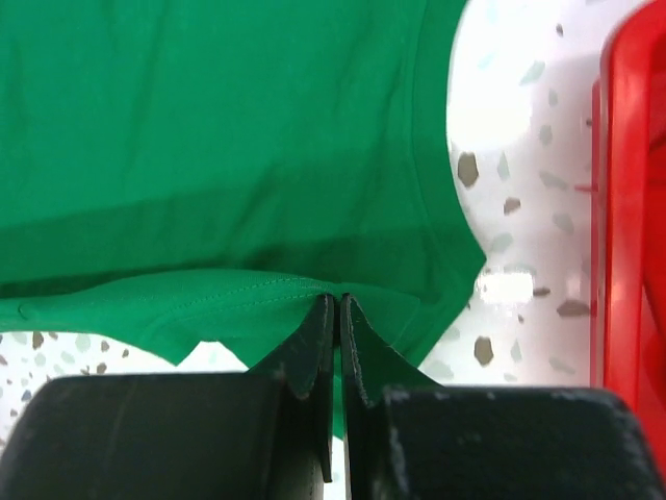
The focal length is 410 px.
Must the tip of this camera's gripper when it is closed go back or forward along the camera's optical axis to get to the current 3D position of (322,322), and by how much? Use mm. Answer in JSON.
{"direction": "back", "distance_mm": 37}

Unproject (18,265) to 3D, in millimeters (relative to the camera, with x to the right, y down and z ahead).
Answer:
(-273, 7, 342)

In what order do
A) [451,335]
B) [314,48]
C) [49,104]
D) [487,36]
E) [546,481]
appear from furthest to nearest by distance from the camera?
[49,104]
[451,335]
[314,48]
[487,36]
[546,481]

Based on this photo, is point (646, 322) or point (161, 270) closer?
point (646, 322)

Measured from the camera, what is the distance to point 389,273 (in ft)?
0.887

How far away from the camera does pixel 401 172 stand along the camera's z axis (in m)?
0.256

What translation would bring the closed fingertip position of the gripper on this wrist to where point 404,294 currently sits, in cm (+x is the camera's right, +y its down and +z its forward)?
(4.2, 0.7, 11.8)

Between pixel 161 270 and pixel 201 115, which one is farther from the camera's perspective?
pixel 161 270

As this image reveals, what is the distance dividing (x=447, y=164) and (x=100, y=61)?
249 mm

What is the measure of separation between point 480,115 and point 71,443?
252mm

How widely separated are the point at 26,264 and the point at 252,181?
0.724 feet

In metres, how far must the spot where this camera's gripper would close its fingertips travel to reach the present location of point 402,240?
0.126

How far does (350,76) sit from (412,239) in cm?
10.8

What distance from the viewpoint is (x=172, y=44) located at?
269mm

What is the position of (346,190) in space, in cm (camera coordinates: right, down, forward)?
(0.3, -4.3, 26.6)

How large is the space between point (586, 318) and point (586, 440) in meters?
0.260

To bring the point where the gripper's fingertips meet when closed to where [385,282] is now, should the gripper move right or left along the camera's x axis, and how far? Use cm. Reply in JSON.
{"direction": "right", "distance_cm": 3.1}

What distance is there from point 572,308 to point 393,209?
0.417 feet

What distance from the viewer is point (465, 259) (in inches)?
10.21

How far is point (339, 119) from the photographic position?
257 mm

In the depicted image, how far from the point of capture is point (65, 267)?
33.3 cm

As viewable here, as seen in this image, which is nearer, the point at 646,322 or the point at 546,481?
the point at 546,481

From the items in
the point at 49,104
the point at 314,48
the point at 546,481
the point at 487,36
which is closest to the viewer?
the point at 546,481

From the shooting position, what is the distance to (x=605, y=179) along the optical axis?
0.167 metres

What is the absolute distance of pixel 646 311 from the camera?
23.4 centimetres

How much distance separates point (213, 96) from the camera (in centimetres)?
27.0

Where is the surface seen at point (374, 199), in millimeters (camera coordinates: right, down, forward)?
(21, -37, 264)
